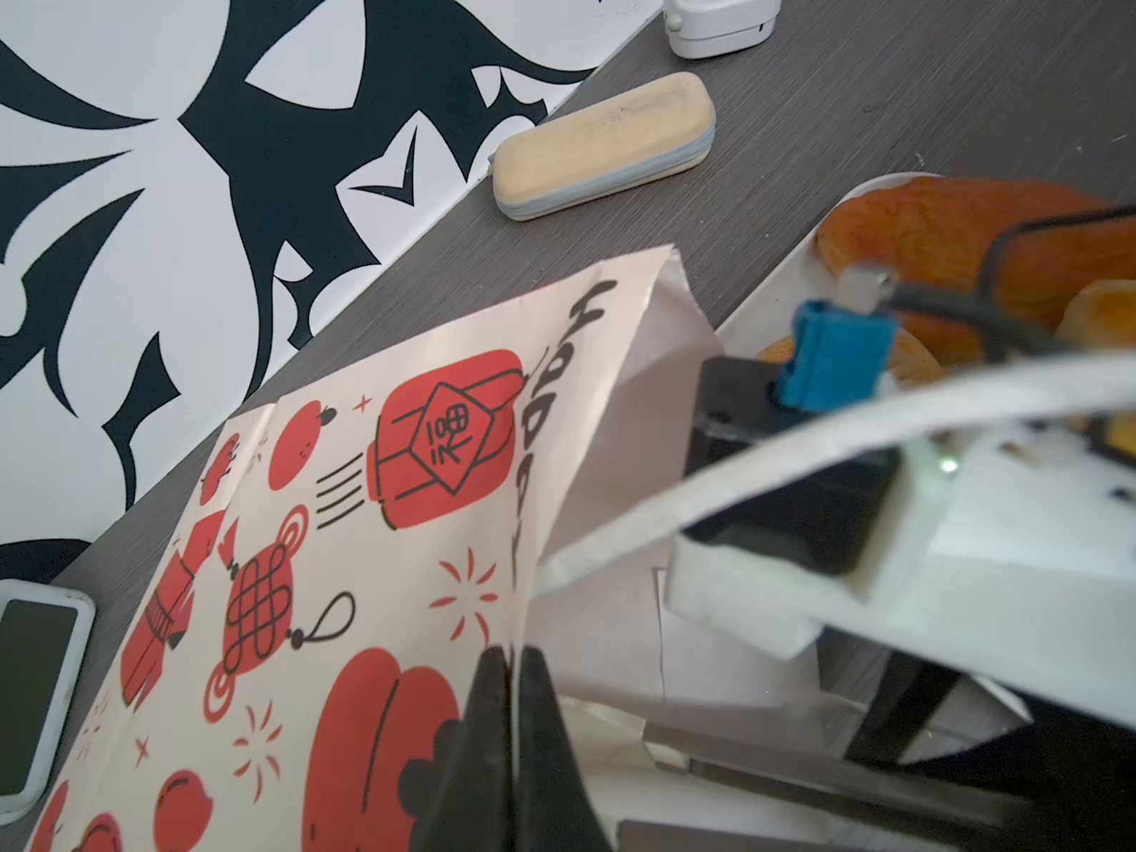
<question>If a sonar at the camera pinged, whose echo would come back first, the darker puff or the pale beige oblong block @ [605, 139]?</question>
<answer>the darker puff</answer>
<question>Passing an item from the spot of the pale beige oblong block @ [605, 139] to the spot of the darker puff, which image direction does it move: left or right?</question>
<answer>right</answer>
<question>If the darker puff drifted to the right in the image, would it gain clearance from the pale beige oblong block @ [605, 139]?</question>
<answer>yes</answer>
<question>If depth keying removed only the more distant of the pale beige oblong block @ [605, 139] and the darker puff, would the darker puff stay in the picture?</question>
<answer>yes</answer>
